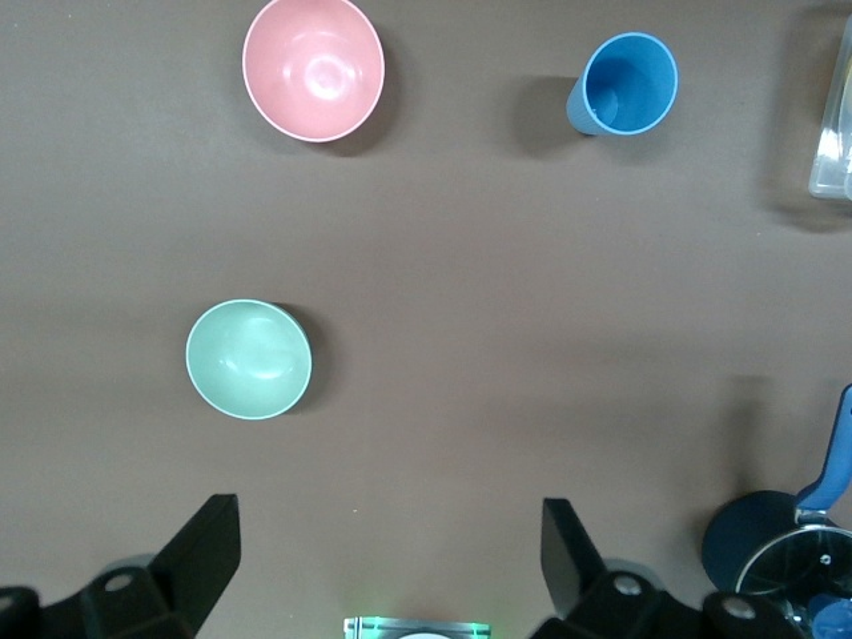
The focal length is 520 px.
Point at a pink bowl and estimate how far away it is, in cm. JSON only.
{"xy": [312, 52], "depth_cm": 51.9}
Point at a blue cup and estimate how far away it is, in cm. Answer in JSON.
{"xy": [626, 89], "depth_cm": 51.7}
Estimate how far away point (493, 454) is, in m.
0.634
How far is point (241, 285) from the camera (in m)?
0.588
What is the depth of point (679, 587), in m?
0.676
